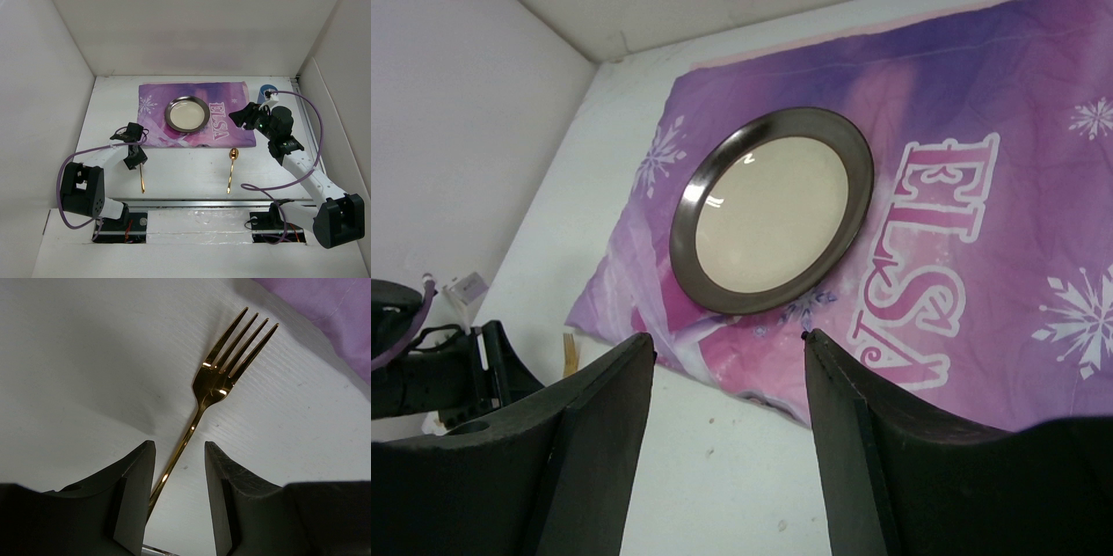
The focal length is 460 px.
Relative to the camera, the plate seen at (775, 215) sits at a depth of 44.7 cm.
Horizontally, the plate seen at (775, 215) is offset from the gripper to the right.
